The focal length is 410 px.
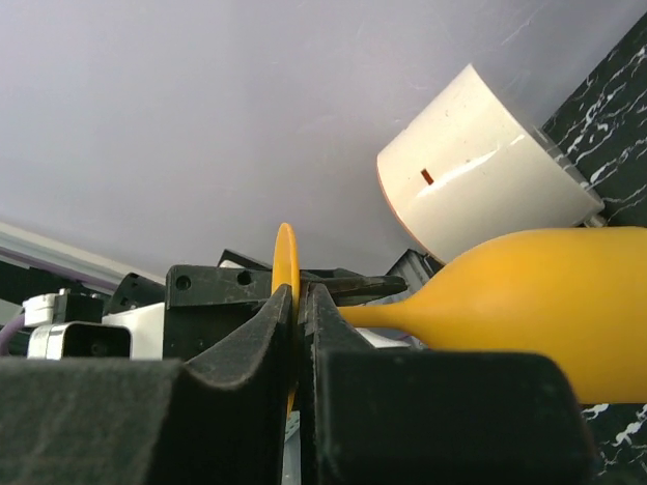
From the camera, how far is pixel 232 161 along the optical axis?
0.649m

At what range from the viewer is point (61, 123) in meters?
0.575

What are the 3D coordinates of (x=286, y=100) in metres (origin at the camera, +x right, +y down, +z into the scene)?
(-0.055, -0.213, 0.610)

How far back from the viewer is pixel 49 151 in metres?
0.594

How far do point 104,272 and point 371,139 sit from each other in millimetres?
510

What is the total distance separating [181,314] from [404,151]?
1.256ft

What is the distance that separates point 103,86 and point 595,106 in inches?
28.03

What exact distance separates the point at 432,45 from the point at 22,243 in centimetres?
71.0

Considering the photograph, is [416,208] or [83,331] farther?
[416,208]

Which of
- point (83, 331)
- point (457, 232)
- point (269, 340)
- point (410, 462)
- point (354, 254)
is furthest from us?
point (354, 254)

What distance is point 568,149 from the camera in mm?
613

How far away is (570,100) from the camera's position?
64.6 cm

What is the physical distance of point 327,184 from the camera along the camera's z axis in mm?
701

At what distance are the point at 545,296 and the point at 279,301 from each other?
100 millimetres

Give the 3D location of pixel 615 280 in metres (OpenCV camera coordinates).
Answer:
(0.105, 0.014, 0.146)

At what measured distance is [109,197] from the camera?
649 millimetres

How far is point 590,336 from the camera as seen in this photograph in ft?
0.477

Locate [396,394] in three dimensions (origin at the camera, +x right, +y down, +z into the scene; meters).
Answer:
(0.006, 0.012, 0.032)

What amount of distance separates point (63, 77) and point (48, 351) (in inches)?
19.96

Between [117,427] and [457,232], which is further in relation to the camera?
[457,232]

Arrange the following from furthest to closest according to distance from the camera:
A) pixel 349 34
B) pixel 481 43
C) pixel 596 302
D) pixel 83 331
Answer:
pixel 481 43 > pixel 349 34 > pixel 83 331 > pixel 596 302

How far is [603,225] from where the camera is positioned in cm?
51.2

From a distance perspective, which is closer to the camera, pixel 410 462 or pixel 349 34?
pixel 410 462
